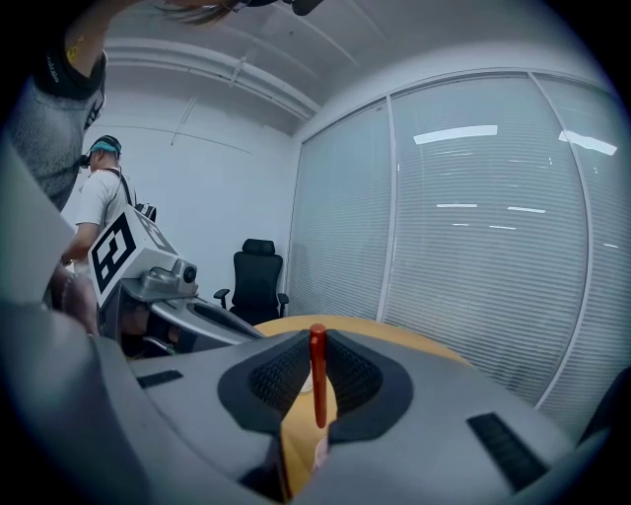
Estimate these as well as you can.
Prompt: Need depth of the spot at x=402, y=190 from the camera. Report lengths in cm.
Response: 77.9 cm

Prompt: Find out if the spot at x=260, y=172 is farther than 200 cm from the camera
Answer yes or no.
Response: no

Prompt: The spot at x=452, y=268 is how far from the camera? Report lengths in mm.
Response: 583 mm

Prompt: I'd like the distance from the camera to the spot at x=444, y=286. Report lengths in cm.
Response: 60.7 cm

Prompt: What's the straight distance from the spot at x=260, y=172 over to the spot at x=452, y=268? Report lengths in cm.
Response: 194.4 cm

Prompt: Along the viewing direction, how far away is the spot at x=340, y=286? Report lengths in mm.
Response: 1103 mm

